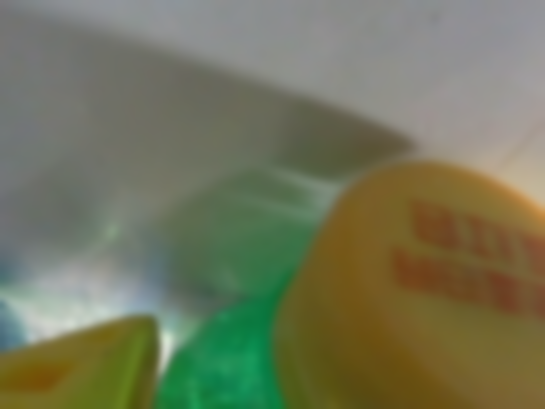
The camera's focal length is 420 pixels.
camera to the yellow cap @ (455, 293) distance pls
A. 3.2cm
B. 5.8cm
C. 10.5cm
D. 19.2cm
B

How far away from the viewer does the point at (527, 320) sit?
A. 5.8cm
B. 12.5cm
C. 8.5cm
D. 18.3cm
A

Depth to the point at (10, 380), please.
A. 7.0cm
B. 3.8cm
A

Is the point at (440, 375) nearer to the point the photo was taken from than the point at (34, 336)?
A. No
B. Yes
B

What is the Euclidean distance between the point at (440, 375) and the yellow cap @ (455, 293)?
1.1cm

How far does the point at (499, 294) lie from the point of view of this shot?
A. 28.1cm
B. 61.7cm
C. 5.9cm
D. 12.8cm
C

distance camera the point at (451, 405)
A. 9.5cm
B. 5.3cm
B

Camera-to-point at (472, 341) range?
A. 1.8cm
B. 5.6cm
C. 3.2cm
B

